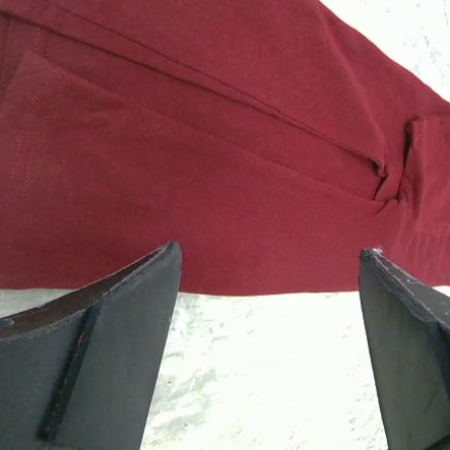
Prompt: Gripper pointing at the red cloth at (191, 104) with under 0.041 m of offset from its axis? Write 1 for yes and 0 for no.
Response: 0

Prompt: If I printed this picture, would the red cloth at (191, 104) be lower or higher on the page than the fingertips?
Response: higher

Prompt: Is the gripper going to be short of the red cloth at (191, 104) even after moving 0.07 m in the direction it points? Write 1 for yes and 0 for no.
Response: 1

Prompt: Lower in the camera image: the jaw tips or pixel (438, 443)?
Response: pixel (438, 443)

